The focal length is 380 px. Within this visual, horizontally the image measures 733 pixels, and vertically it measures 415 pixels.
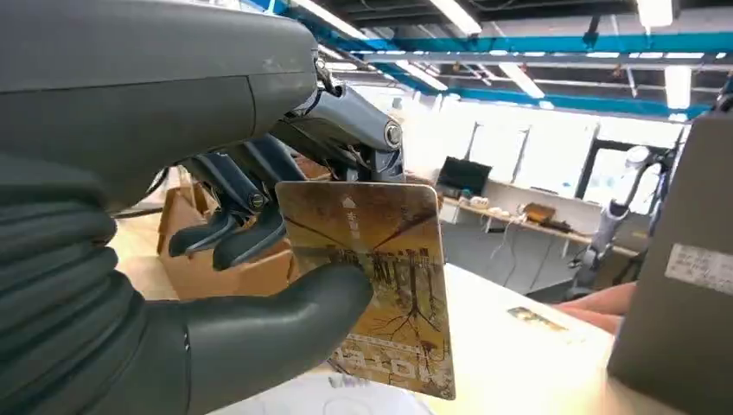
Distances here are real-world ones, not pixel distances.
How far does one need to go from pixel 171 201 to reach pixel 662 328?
1.518ft

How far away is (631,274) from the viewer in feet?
5.56

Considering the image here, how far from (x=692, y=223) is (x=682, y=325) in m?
0.09

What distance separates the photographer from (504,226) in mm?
2552

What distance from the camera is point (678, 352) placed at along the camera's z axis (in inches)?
12.29

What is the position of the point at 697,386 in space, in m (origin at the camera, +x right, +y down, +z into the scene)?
(0.275, 0.145, 0.309)

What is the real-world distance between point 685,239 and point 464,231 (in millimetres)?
2454

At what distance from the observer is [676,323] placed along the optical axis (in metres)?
0.31

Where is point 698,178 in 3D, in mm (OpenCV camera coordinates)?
(232, -22, 259)

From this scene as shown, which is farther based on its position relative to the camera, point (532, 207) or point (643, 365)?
point (532, 207)

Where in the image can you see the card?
(376, 284)

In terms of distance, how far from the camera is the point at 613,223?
171.0 cm

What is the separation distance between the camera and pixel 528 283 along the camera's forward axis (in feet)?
8.10

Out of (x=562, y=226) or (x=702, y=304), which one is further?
(x=562, y=226)

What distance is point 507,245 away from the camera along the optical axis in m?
2.54

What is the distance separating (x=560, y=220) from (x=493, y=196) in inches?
19.29

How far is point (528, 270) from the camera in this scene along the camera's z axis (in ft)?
8.10
